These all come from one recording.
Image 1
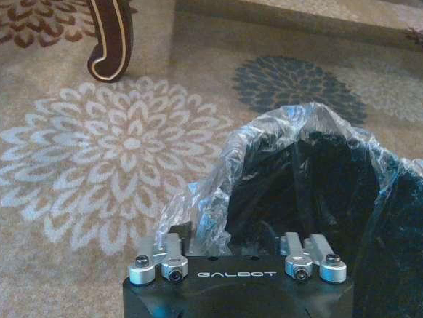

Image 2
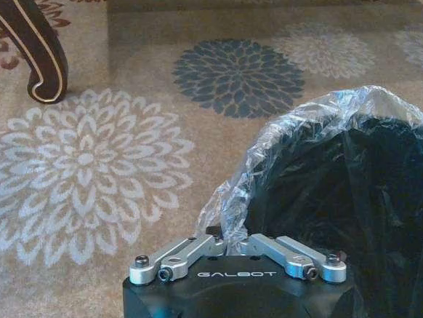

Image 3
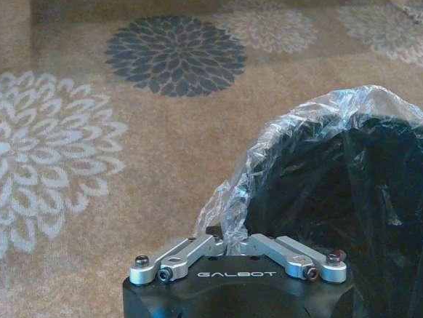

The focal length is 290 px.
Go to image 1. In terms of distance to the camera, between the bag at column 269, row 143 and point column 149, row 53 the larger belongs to point column 149, row 53.
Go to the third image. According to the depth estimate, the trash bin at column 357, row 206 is 23.0 cm from the camera.
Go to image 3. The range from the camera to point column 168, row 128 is 61.6 cm.
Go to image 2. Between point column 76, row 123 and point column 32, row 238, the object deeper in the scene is point column 76, row 123.
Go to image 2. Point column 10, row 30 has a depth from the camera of 56.0 cm.
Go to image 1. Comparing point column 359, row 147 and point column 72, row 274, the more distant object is point column 72, row 274.
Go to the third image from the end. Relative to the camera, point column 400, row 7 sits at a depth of 149.2 cm.
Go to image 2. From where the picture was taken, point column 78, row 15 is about 97.4 cm away.
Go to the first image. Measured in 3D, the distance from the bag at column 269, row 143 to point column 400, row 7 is 173.6 cm.
